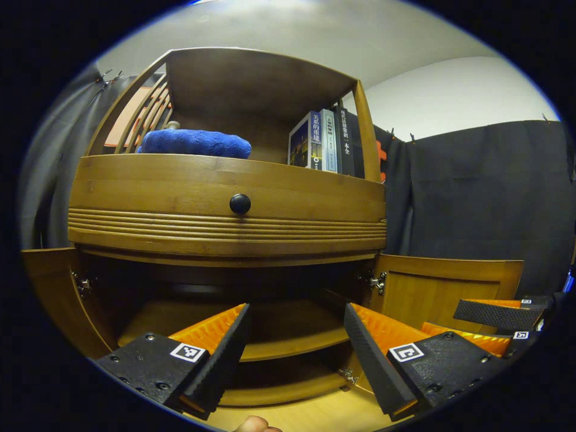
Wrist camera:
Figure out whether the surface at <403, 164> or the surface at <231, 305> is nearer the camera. the surface at <231, 305>
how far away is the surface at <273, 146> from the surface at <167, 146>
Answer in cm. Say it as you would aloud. forty-four centimetres
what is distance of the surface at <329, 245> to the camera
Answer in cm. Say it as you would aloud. twenty-seven centimetres
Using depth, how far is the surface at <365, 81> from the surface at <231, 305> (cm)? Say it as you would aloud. two hundred fifty-two centimetres
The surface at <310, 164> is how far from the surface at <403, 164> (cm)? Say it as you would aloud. eighty-one centimetres
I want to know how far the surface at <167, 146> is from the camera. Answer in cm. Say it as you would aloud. twenty-two centimetres
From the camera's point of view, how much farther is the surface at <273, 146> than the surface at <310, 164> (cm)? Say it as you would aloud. nineteen centimetres
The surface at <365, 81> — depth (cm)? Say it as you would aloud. one hundred fifty-five centimetres
